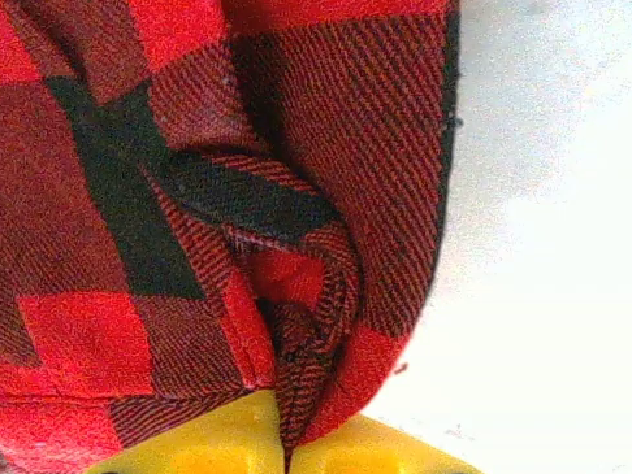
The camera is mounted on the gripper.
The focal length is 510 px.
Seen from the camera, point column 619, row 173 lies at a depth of 8.3 cm.
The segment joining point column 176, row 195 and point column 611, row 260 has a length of 7.6 cm.
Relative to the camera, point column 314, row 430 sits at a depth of 7.5 cm.
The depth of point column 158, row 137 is 8.4 cm.
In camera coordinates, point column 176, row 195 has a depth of 8.6 cm.
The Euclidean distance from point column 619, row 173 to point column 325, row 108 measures 4.8 cm.
